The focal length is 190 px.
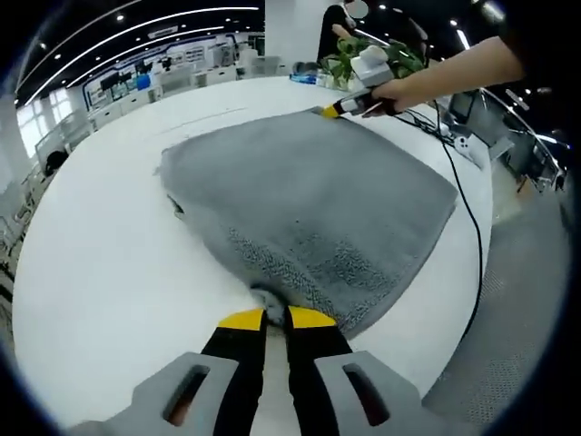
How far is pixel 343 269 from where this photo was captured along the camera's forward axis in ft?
0.433

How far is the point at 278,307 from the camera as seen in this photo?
11.5 cm

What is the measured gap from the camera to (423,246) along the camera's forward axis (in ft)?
0.498

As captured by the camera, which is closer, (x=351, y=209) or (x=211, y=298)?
(x=211, y=298)

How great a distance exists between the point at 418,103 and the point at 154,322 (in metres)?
0.456

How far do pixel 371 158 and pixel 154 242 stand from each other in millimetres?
289

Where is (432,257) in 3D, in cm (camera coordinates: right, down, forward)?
(15.3, 3.8, 15.5)

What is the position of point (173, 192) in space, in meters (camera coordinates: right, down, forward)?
(-0.125, -0.032, 0.188)

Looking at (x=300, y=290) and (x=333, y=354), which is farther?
(x=300, y=290)

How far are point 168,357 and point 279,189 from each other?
17.9cm

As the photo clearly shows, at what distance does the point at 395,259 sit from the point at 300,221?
87 mm

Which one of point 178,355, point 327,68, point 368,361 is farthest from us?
point 327,68

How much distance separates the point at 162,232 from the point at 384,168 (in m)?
0.282

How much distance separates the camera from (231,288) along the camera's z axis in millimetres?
135

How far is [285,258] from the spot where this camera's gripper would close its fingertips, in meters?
0.026

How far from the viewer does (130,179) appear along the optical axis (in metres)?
0.224

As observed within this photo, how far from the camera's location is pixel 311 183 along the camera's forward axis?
0.638 feet

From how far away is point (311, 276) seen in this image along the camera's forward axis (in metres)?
0.127

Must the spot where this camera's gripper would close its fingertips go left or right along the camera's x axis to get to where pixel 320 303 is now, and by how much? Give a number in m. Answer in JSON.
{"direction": "right", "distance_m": 0.025}

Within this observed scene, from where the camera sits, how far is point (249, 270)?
135 mm

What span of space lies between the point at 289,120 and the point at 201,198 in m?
0.242

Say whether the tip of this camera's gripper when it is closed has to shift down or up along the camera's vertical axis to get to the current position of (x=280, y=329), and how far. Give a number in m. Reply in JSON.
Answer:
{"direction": "down", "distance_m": 0.020}

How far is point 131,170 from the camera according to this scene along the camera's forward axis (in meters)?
0.242

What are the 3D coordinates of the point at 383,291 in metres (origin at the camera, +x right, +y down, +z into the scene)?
(0.071, 0.051, 0.120)

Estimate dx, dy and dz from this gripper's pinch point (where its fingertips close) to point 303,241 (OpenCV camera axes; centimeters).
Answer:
(1.6, -3.5, 2.3)

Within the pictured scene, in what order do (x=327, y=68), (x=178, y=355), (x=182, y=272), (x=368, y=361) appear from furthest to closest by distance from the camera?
1. (x=327, y=68)
2. (x=182, y=272)
3. (x=178, y=355)
4. (x=368, y=361)
